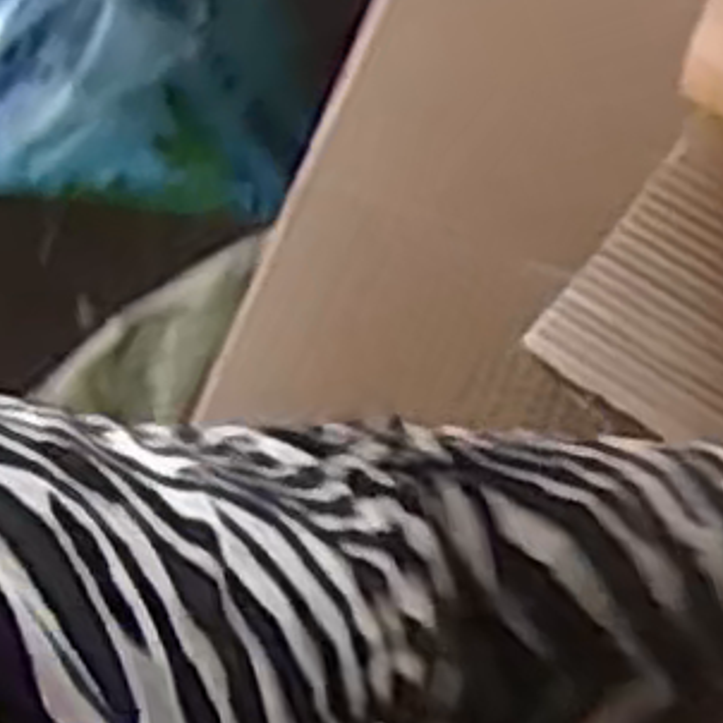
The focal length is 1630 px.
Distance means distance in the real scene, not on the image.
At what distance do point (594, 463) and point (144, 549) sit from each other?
0.639ft

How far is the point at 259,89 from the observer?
1.424m

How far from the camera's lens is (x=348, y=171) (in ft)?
3.313

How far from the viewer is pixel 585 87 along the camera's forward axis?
92.9 cm

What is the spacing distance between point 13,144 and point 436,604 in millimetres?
977

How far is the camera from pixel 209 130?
4.448 ft

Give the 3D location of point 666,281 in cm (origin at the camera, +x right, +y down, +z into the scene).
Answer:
(13.3, -3.5, 70.4)

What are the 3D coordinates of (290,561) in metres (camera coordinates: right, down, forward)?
(-0.014, 0.041, 0.348)

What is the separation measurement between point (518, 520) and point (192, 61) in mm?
935

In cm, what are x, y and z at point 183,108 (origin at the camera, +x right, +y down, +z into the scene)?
(-14.5, -20.6, 132.9)

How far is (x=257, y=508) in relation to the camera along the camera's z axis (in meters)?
0.350

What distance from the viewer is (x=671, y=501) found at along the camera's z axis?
0.454 m

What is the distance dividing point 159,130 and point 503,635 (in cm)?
95.4

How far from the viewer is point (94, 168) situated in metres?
1.333

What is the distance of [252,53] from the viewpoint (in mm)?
1364

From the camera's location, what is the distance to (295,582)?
347 millimetres

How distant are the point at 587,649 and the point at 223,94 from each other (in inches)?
39.54

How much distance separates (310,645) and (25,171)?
1.038m
